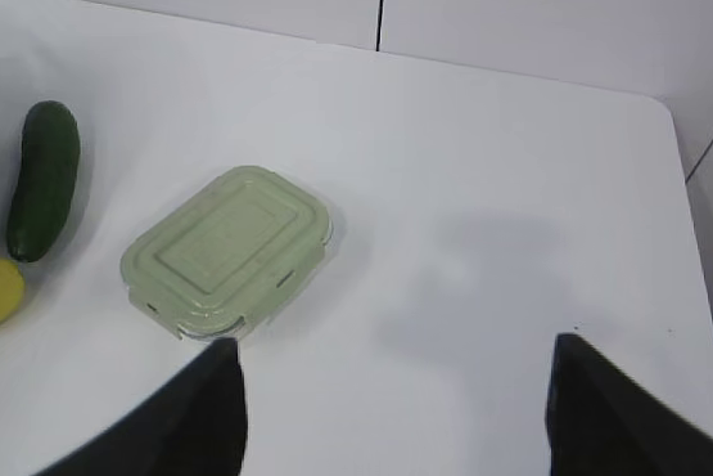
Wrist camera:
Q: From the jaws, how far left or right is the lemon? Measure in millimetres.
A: Should be 269mm to the left.
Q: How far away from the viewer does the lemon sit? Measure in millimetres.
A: Approximately 448mm.
